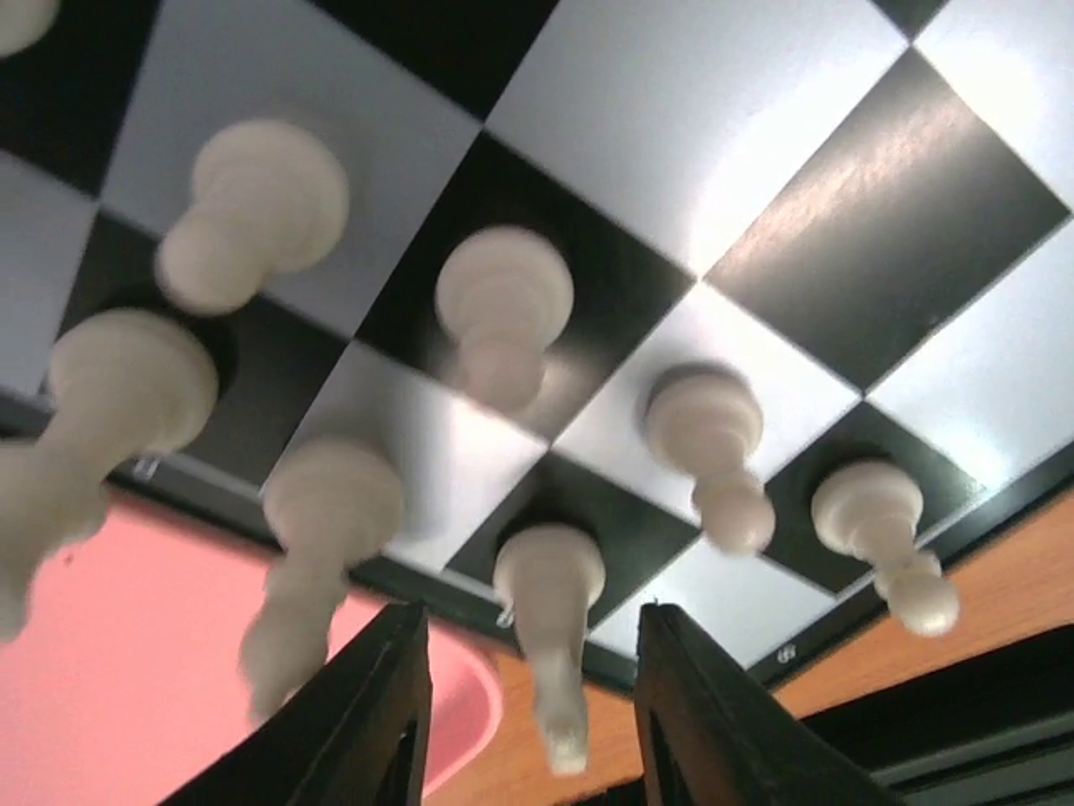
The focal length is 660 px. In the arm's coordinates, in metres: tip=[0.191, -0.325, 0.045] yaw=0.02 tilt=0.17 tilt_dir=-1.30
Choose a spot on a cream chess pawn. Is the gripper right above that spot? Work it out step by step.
Cream chess pawn: pixel (866, 507)
Spot straight below the gripper: (535, 643)
Error right in the picture ≈ 0.049 m
Error up in the picture ≈ 0.016 m
Picture right, in the arm's axes = (cos(yaw), sin(yaw)) = (cos(0.02), sin(0.02)) = (1.000, 0.020)
Picture up, in the arm's axes = (-sin(yaw), cos(yaw)) = (-0.020, 1.000)
Move = error right * picture right + error up * picture up = 0.049 * (1.000, 0.020) + 0.016 * (-0.020, 1.000) = (0.049, 0.017) m
Goal = tip + move = (0.191, -0.325) + (0.049, 0.017) = (0.240, -0.308) m
Distance to move = sqrt(0.049^2 + 0.017^2) = 0.052 m
Lined up (within 0.02 m)? 0.052 >= 0.02, so no
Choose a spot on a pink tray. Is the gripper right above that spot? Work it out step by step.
Pink tray: pixel (121, 684)
Spot straight below the gripper: (535, 643)
Error right in the picture ≈ -0.094 m
Error up in the picture ≈ -0.055 m
Picture right, in the arm's axes = (cos(yaw), sin(yaw)) = (cos(0.02), sin(0.02)) = (1.000, 0.020)
Picture up, in the arm's axes = (-sin(yaw), cos(yaw)) = (-0.020, 1.000)
Move = error right * picture right + error up * picture up = -0.094 * (1.000, 0.020) + (-0.055) * (-0.020, 1.000) = (-0.093, -0.057) m
Goal = tip + move = (0.191, -0.325) + (-0.093, -0.057) = (0.098, -0.382) m
Distance to move = sqrt((-0.093)^2 + (-0.057)^2) = 0.109 m
Lined up (within 0.02 m)? 0.109 >= 0.02, so no
